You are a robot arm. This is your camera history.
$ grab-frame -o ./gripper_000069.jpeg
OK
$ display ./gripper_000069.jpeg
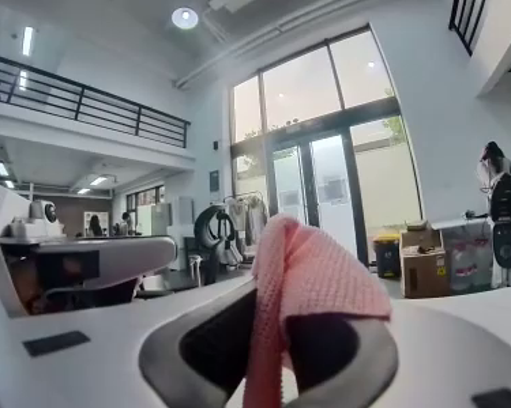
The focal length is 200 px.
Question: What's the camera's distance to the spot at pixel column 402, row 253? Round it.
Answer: 2.1 metres

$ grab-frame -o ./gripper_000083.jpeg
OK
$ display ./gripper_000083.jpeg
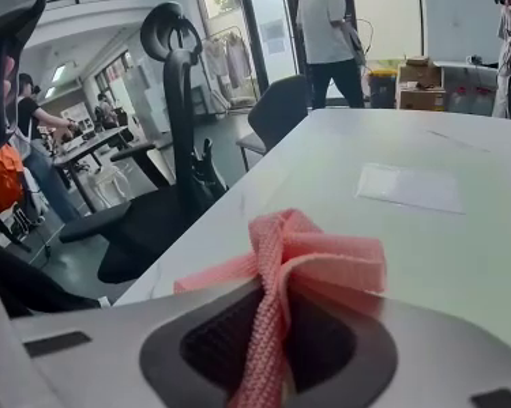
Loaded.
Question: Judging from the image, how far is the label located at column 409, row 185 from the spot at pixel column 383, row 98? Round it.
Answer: 2.9 metres

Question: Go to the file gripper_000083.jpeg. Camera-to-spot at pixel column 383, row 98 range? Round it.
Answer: 2.2 metres

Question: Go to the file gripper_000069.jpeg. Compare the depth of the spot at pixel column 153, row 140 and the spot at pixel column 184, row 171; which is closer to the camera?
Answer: The spot at pixel column 153, row 140

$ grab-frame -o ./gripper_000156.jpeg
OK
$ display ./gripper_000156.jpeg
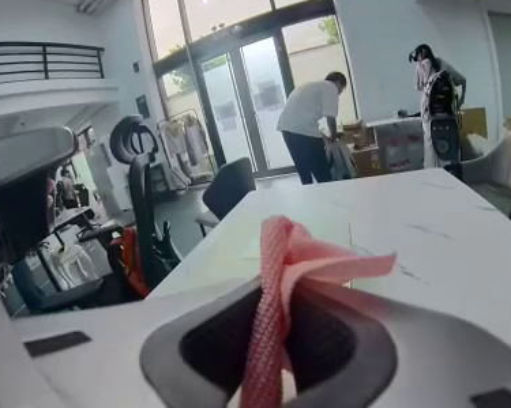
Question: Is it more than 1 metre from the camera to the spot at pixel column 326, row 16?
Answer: Yes

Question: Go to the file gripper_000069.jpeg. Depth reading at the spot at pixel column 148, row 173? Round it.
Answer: 5.7 metres

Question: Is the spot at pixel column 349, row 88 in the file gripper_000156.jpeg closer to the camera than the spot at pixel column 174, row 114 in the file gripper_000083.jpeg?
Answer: No

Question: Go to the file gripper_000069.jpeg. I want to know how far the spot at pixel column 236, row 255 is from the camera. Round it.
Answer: 4.3 metres

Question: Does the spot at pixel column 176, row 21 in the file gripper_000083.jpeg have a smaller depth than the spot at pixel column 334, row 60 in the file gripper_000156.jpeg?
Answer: Yes

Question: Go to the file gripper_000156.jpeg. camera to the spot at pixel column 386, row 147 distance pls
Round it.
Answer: 2.1 metres

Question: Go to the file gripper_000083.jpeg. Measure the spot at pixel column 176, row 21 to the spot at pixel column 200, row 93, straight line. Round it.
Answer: 3.7 metres

